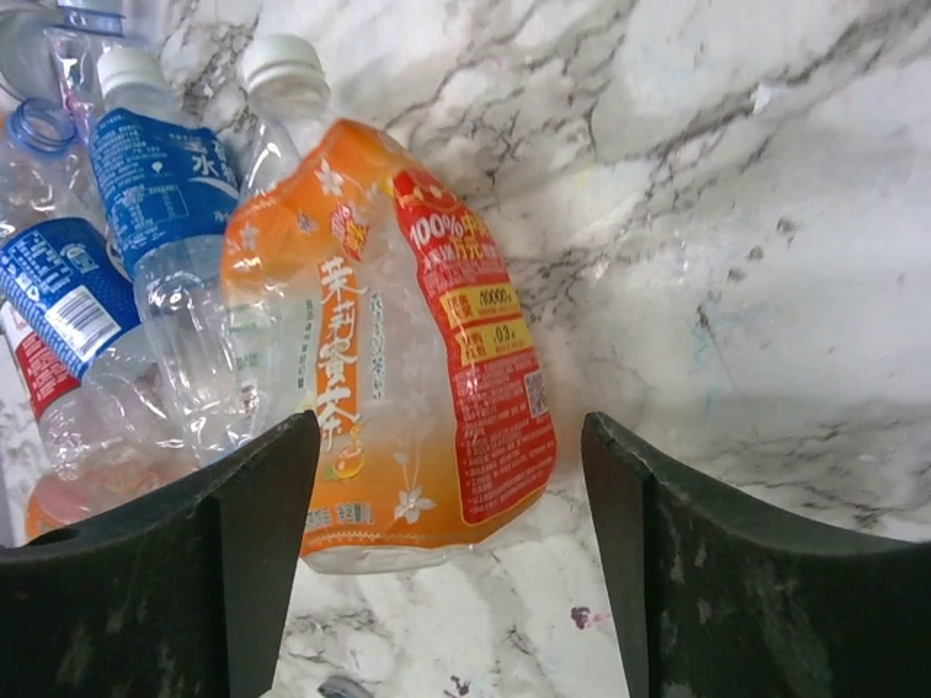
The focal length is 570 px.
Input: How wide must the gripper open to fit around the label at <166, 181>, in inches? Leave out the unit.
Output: 2.4
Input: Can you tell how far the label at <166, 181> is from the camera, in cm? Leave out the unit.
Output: 25.9
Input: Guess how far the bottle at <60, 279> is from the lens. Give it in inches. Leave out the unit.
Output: 11.2
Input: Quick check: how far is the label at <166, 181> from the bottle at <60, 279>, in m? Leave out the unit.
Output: 0.084
